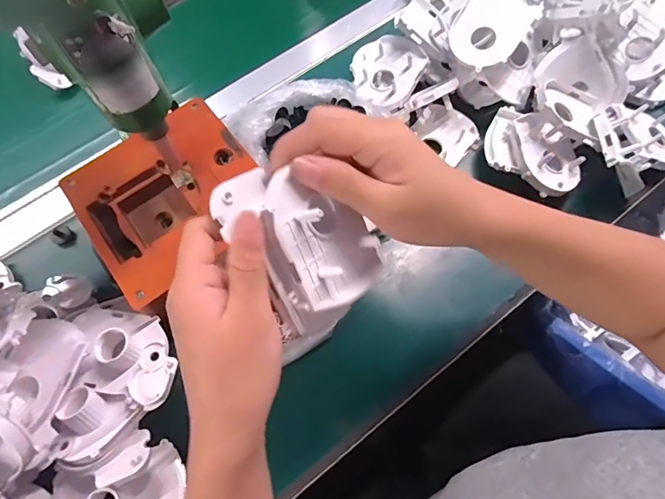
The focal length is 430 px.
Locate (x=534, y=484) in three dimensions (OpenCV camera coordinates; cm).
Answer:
(13.6, 15.8, 29.0)

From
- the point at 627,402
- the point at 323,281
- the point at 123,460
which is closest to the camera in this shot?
the point at 323,281

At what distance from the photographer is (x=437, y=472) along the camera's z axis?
1.678 ft

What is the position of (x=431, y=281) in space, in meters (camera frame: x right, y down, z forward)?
(0.093, 0.030, 0.403)

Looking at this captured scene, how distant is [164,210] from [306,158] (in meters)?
0.234

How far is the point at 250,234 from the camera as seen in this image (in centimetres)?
21.4

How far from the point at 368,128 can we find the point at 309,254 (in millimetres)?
74

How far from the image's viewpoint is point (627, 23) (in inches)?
16.80

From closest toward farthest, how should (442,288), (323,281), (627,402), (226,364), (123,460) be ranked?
(226,364), (323,281), (123,460), (442,288), (627,402)

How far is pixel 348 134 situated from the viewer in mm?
220

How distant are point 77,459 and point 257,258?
0.767 ft

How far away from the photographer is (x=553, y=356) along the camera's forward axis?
0.547 m

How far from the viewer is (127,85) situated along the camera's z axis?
24.7 centimetres

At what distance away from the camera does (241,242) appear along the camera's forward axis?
0.695ft

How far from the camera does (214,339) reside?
0.210m

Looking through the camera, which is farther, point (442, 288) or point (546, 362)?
point (546, 362)

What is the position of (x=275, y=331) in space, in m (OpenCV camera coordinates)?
(-0.029, 0.042, 0.222)

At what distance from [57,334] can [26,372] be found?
34 millimetres

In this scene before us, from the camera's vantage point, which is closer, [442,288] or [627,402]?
[442,288]

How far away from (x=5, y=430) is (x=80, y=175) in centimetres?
21.4

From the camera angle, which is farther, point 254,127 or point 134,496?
point 254,127

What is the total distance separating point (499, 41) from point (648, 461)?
0.358 meters

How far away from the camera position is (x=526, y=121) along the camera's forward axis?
41.6 centimetres
